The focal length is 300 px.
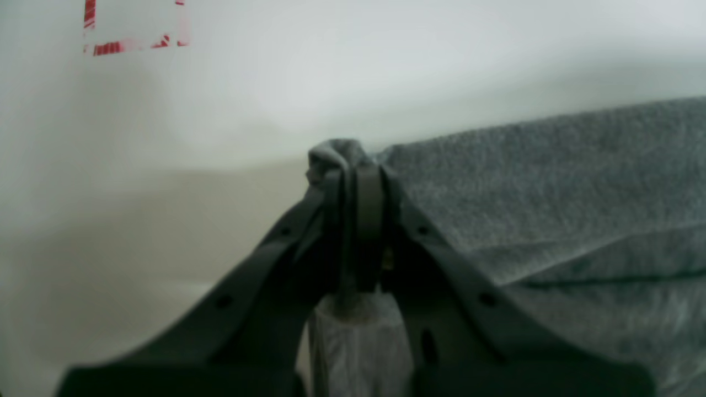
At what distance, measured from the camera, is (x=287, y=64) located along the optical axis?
0.207 metres

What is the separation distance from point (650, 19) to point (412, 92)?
6.05 inches

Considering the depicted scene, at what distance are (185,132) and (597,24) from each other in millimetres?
283

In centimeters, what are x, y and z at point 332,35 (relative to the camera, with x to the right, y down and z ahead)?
(-1.8, -11.5, 20.5)

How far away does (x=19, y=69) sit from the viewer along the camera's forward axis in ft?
0.776

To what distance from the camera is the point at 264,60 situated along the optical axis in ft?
0.687

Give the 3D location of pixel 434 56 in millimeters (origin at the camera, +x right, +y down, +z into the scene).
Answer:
(49, -96, 197)

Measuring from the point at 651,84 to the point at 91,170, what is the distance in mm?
382

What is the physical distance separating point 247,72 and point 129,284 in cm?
17.1

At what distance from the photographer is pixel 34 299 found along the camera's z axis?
211mm

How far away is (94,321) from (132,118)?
147 millimetres

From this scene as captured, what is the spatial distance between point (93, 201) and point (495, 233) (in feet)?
0.898

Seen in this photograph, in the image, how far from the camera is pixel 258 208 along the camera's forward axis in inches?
7.98

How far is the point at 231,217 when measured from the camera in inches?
8.06

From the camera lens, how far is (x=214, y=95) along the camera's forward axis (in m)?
0.212

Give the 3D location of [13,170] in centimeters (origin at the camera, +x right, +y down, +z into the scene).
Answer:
(-26.5, -2.4, 22.4)

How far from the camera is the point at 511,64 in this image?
0.627 feet

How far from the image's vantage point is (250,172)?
205 mm
